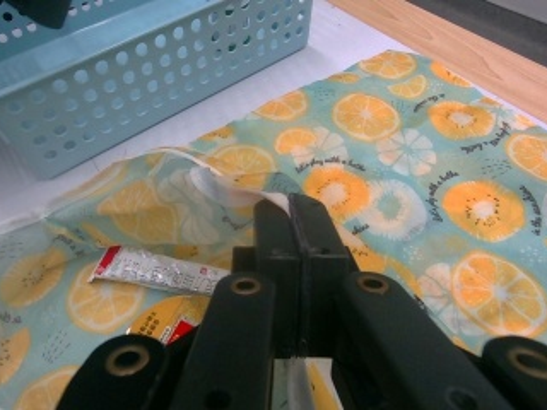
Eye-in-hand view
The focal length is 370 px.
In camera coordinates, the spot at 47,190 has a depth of 26.9 cm.
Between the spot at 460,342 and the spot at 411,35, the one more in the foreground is the spot at 460,342.
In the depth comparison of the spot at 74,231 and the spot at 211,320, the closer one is the spot at 211,320.
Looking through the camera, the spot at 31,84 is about 21.3 cm away.
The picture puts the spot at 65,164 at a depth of 27.0 cm.
